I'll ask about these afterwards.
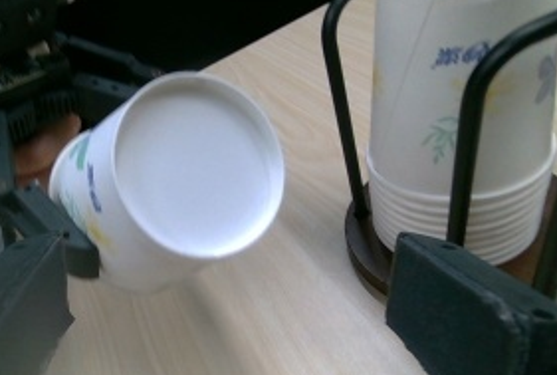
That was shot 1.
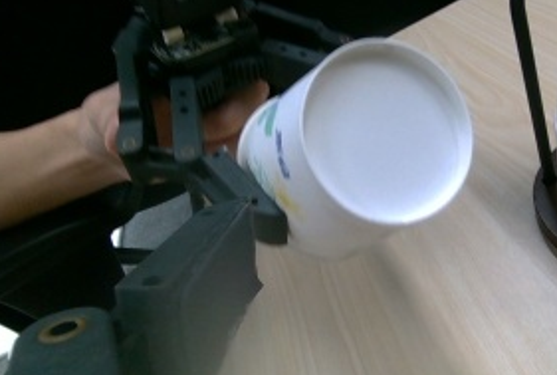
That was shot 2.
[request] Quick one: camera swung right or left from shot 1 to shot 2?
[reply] Left
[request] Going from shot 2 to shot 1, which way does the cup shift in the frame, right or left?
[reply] Left
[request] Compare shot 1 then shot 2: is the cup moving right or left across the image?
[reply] Right
